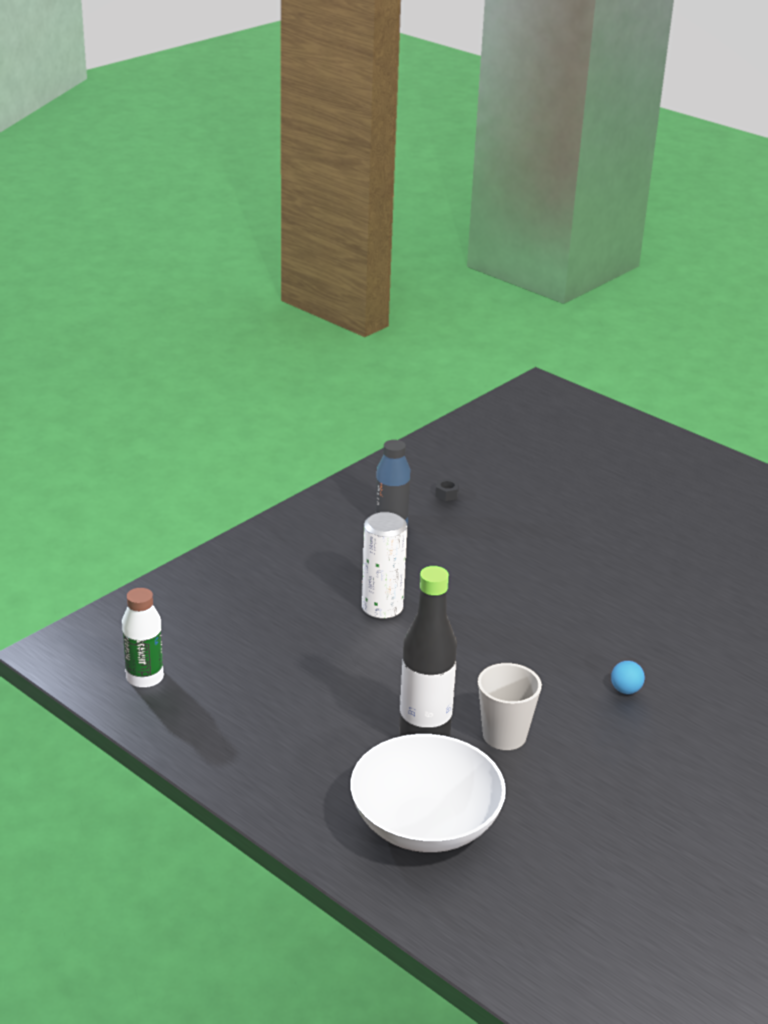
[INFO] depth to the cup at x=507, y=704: 5.8 ft
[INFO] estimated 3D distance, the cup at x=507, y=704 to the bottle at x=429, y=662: 0.4 ft
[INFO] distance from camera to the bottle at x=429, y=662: 5.7 ft
